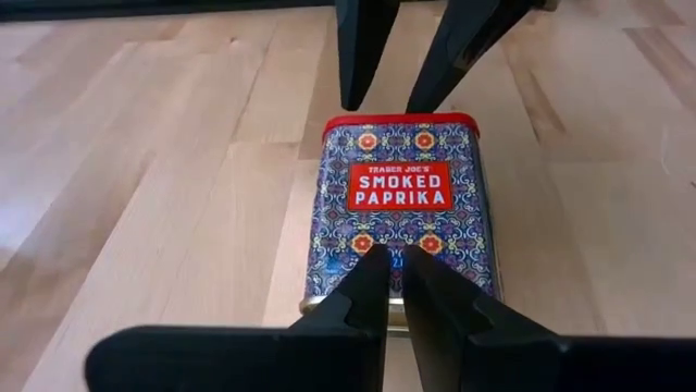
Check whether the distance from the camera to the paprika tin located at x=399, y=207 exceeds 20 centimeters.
No.

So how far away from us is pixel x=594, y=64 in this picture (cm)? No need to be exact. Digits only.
23

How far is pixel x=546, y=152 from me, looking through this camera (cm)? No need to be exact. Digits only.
19

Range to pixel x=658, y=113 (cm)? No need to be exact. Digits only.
20

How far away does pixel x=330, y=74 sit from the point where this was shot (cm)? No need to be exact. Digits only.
24

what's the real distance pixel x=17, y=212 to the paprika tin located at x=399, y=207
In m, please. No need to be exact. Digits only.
0.21

